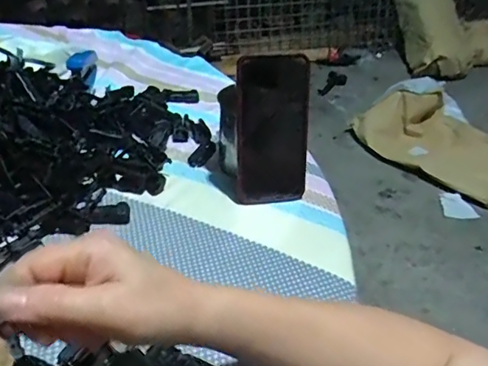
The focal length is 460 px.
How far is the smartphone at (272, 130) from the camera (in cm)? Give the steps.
Opposite edges: (272, 55), (272, 202)
Actual size parallel to the image plane ≈ 15.7 cm
Apparent size = 202 - 55 = 147 px
Distance from the camera = focal length · actual size / apparent size = 460 · 15.7 / 147 = 49.1 cm
